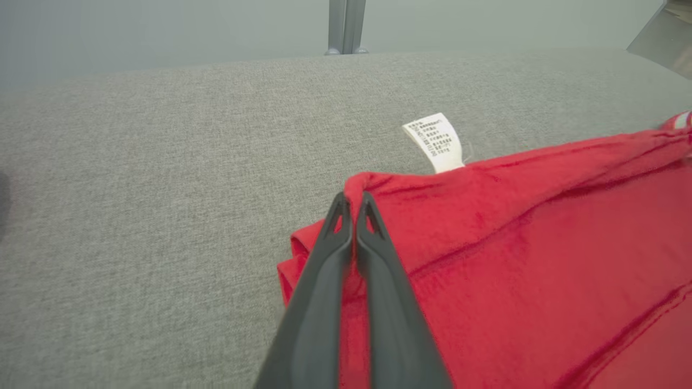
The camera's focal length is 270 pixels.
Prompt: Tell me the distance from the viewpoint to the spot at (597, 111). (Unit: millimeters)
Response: That's 252 millimeters.

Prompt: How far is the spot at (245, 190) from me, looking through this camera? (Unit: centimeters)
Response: I'd estimate 15.6 centimeters.

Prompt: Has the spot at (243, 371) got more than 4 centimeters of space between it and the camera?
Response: Yes.

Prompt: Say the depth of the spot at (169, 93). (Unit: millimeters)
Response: Close to 218 millimeters.

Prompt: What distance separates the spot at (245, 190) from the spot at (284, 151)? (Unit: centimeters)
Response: Just about 3.9 centimeters.

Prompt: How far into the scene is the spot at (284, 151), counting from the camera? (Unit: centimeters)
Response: 17.8 centimeters, roughly.

